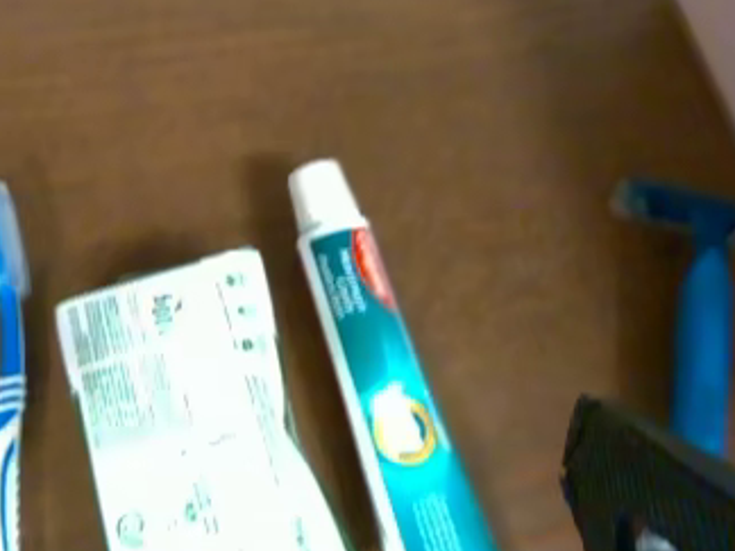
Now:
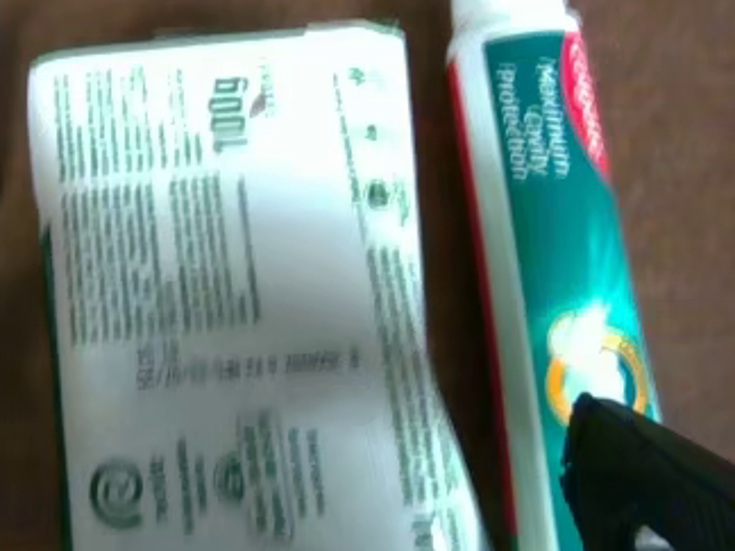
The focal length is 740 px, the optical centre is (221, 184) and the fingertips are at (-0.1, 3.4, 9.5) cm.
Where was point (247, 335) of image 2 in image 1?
[187, 433]
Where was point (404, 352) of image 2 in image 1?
[271, 428]
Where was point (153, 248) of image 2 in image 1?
[132, 394]
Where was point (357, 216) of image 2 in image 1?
[237, 358]
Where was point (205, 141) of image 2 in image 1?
[153, 331]
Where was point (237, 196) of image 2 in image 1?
[172, 358]
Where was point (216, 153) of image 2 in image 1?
[160, 337]
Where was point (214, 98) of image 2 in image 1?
[154, 307]
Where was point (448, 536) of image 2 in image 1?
[310, 523]
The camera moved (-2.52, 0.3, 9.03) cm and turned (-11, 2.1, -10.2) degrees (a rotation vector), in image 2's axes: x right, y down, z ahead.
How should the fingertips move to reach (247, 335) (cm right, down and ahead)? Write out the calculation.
Same point in image 1: (187, 433)
Lens distortion: small
With the camera's turn undone = (187, 433) rotated by (11, -2.1, 10.2) degrees = (132, 272)
Disparity in x = 132 − 247 = -115 px
Pixels from centre = 132 − 221 = -89 px
Depth = (focal length × move right − pixels from centre × move ahead) ÷ disparity = (740 × (-2.52) − (-89) × 9.03) ÷ (-115) = (-1864.8 − (-803.67)) ÷ (-115) = -1061.13 ÷ (-115) = 9.2 cm
Right of the camera = (x − centre x) × depth ÷ focal length = (247 − 221) × 9.2 ÷ 740 = 0.3 cm
Down from the camera = (y − centre y) × depth ÷ focal length = (335 − 184) × 9.2 ÷ 740 = 1.9 cm
Offset = (right, down, depth) − fingertips = (0.3, 1.9, 9.2) − (-0.1, 3.4, 9.5) = (0.4, -1.5, -0.3) cm
Would the fingertips close on that exact spot? maybe
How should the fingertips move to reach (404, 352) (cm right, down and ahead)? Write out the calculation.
Same point in image 1: (271, 428)
Lens distortion: small
With the camera's turn undone = (271, 428) rotated by (11, -2.1, 10.2) degrees = (213, 281)
Disparity in x = 213 − 404 = -191 px
Pixels from centre = 213 − 221 = -8 px
Depth = (focal length × move right − pixels from centre × move ahead) ÷ disparity = (740 × (-2.52) − (-8) × 9.03) ÷ (-191) = (-1864.8 − (-72.24)) ÷ (-191) = -1792.56 ÷ (-191) = 9.4 cm
Right of the camera = (x − centre x) × depth ÷ focal length = (404 − 221) × 9.4 ÷ 740 = 2.3 cm
Down from the camera = (y − centre y) × depth ÷ focal length = (352 − 184) × 9.4 ÷ 740 = 2.1 cm
Offset = (right, down, depth) − fingertips = (2.3, 2.1, 9.4) − (-0.1, 3.4, 9.5) = (2.4, -1.3, -0.1) cm
Would the fingertips close on that exact spot? maybe
